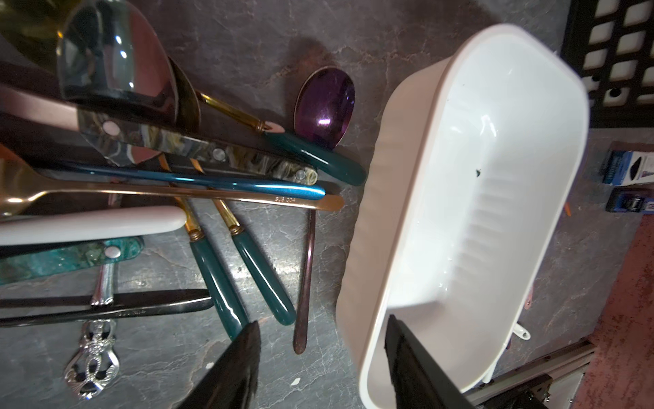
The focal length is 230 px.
Q1. How far to the left or right of where the gripper is pointing is the white storage box at (480,145), in centimetres? Count right as positive.
A1. +15.2

Q2. tcp to the white storage box at (480,145) along the approach axis, how far
Report lengths in centimetres.
A2. 16.0

